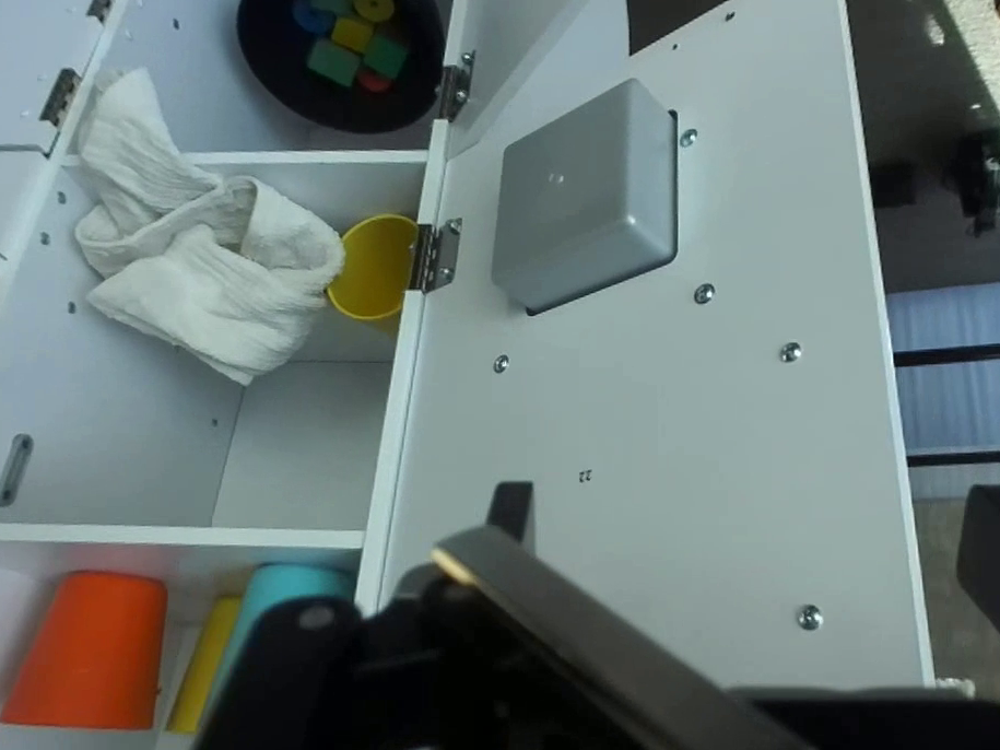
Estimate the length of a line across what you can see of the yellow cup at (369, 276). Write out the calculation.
True size ≈ 7.3 cm
Edges: (359, 320), (384, 215)
Size in the image = √((384 − 359)² + (320 − 215)²) = 108 px
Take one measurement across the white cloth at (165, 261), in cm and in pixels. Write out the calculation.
True size ≈ 12.2 cm
Edges: (117, 320), (236, 177)
Size in the image = √((236 − 117)² + (320 − 177)²) = 186 px
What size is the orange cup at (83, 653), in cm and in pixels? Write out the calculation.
True size ≈ 8.2 cm
Edges: (76, 726), (92, 572)
Size in the image = √((92 − 76)² + (726 − 572)²) = 155 px
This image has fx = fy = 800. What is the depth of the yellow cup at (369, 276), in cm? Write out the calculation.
Depth = focal length × true size ÷ size in the image = 800 × 7.3 ÷ 108 = 54.1 cm
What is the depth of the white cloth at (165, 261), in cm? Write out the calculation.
Depth = focal length × true size ÷ size in the image = 800 × 12.2 ÷ 186 = 52.5 cm
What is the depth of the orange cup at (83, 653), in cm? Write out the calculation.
Depth = focal length × true size ÷ size in the image = 800 × 8.2 ÷ 155 = 42.3 cm
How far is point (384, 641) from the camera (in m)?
0.105
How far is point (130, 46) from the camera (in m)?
0.586
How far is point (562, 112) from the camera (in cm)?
43.5
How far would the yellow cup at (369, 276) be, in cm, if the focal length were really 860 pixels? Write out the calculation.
Depth = focal length × true size ÷ size in the image = 860 × 7.3 ÷ 108 = 58.1 cm
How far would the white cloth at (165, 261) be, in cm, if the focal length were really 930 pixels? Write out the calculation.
Depth = focal length × true size ÷ size in the image = 930 × 12.2 ÷ 186 = 61.0 cm
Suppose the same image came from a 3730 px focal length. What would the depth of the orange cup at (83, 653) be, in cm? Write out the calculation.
Depth = focal length × true size ÷ size in the image = 3730 × 8.2 ÷ 155 = 197.3 cm
